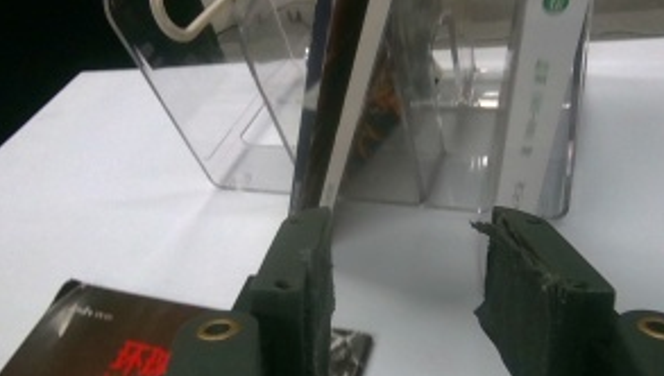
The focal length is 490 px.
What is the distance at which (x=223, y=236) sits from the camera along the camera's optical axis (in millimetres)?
324

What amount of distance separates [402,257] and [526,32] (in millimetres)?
153

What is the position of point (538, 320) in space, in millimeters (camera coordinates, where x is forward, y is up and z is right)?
(71, -20, 31)

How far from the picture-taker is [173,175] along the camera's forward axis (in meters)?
0.390

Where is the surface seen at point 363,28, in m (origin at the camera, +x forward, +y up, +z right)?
(0.167, 0.053, 0.011)

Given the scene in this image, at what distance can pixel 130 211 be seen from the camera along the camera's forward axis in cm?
37.2

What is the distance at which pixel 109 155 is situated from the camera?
0.439 m

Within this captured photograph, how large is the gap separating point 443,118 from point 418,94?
6.4cm

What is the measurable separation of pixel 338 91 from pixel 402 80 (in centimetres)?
6.2

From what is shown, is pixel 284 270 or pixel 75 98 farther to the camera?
pixel 75 98

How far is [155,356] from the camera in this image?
0.265 metres

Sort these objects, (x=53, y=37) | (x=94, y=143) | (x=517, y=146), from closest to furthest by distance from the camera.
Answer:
(x=517, y=146), (x=94, y=143), (x=53, y=37)

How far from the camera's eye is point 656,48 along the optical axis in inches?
13.21

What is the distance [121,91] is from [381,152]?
0.323 meters

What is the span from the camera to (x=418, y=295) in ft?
0.821

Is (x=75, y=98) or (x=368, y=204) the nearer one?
(x=368, y=204)

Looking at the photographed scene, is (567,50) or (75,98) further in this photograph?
(75,98)

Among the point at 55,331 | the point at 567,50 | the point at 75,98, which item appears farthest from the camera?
the point at 75,98

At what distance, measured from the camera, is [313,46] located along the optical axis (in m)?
0.180

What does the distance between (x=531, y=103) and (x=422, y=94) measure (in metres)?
0.133

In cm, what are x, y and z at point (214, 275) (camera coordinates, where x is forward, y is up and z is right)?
(30.2, -5.3, -7.1)

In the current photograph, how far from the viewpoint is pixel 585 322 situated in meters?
0.066

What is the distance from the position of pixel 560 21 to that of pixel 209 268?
0.241 m
